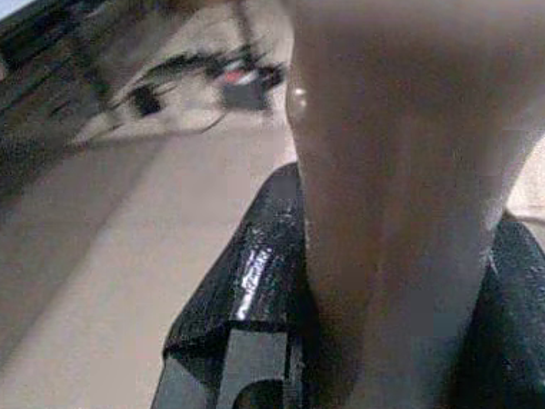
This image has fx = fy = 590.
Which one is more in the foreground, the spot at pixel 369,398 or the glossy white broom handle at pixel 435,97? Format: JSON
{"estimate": "glossy white broom handle at pixel 435,97"}
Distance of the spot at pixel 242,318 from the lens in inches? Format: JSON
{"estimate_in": 2.4}
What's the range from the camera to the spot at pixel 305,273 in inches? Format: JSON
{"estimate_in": 2.6}
